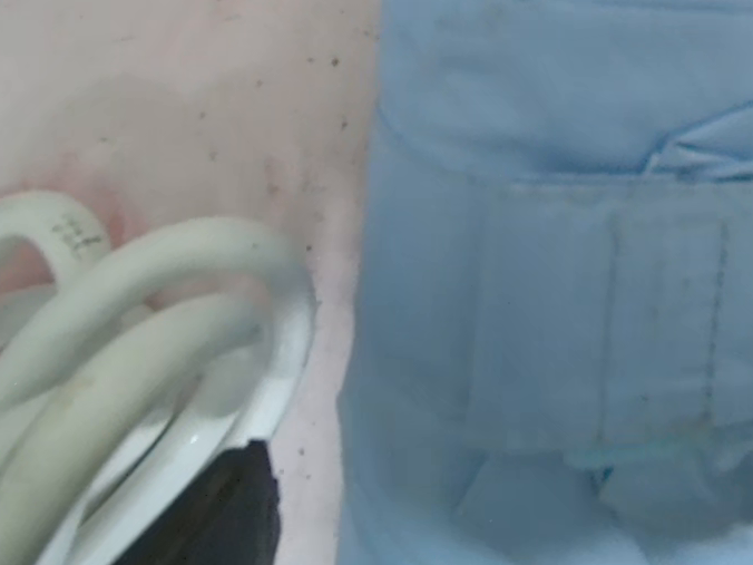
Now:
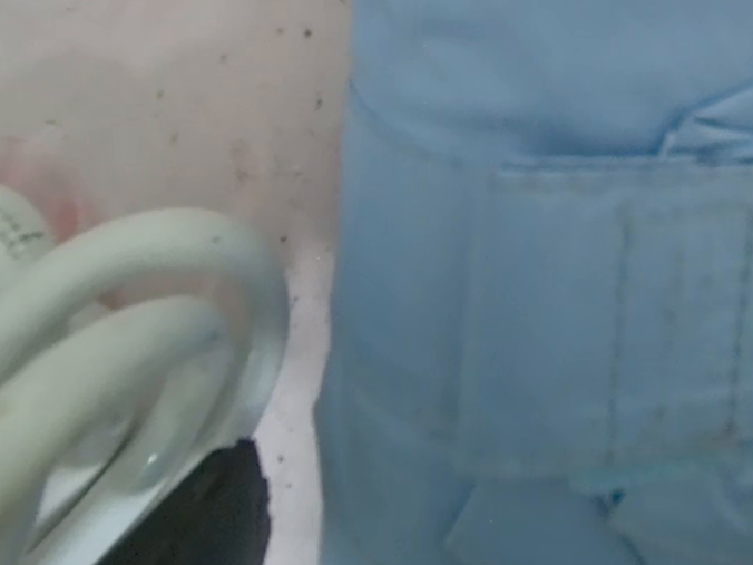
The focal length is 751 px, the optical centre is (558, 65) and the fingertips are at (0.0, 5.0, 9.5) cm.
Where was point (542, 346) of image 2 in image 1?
[542, 333]
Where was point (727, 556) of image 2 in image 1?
[704, 532]
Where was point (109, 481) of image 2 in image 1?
[150, 465]
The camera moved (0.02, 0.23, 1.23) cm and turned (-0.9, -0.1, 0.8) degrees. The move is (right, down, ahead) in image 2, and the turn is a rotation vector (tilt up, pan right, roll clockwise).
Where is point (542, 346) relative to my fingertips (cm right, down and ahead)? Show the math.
In image 1: (542, 333)
Lens distortion: small, but non-square pixels can throw off triangulation
Depth: about 6.7 cm
Right of the camera = (x - centre x) * depth / focal length = (542 - 558) * 6.7 / 751 = -0.1 cm
Down from the camera = (y - centre y) * depth / focal length = (346 - 65) * 6.7 / 751 = 2.5 cm
Offset = (right, down, depth) - fingertips = (-0.1, 2.5, 6.7) - (0.0, 5.0, 9.5) = (-0.1, -2.5, -2.8) cm
Would the fingertips close on that exact spot? no
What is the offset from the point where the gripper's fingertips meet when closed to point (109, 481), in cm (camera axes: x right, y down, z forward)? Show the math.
In image 1: (150, 465)
Lens distortion: small
Corrected for the turn = (150, 465) rotated by (0.9, 0.1, -0.8) degrees = (161, 455)
Parallax in x = 161 - 109 = 52 px
Pixels from centre = 161 - 558 = -397 px
Depth = (focal length * move right - pixels from centre * move ahead) / parallax = (751 * 0.02 - (-397) * 1.23) / 52 = (15.02 - (-488.31)) / 52 = 503.33 / 52 = 9.7 cm
Right of the camera: about -5.8 cm
Down from the camera: about 5.0 cm
Offset = (right, down, depth) - fingertips = (-5.8, 5.0, 9.7) - (0.0, 5.0, 9.5) = (-5.8, 0.0, 0.2) cm
Would the fingertips close on that exact spot? no
